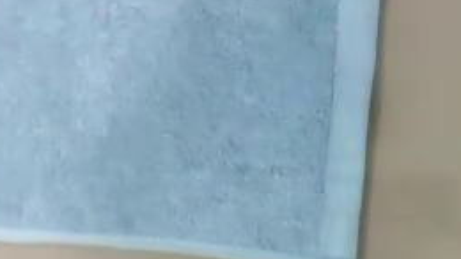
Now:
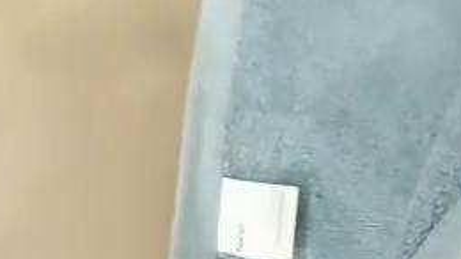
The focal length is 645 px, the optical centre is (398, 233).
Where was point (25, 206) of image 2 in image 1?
out of view
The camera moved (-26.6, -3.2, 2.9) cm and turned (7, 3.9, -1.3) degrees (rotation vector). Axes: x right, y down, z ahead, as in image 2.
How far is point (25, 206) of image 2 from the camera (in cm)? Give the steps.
Match in image 1: out of view, so can't triangulate
Depth ≈ 26.0 cm
